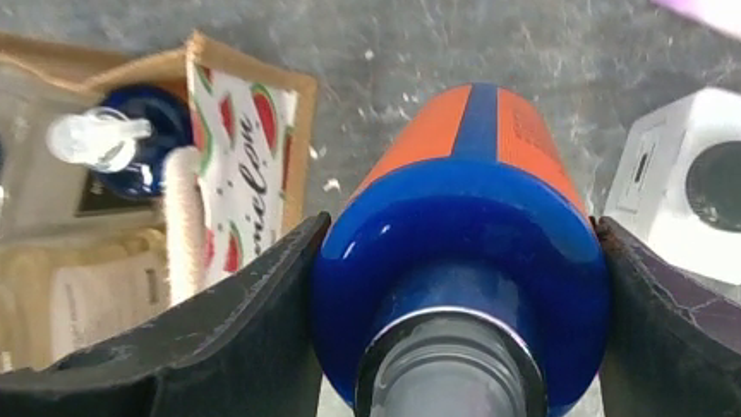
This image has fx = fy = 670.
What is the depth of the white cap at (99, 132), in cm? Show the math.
Physical size ≈ 2.6 cm
Edges: (89, 167), (107, 108)
Size in the image = √((107 - 89)² + (167 - 108)²) = 62 px
Distance from the camera = focal length · physical size / size in the image = 670 · 2.6 / 62 = 28.1 cm
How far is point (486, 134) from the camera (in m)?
0.143
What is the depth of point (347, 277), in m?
0.116
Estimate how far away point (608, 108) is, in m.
0.437
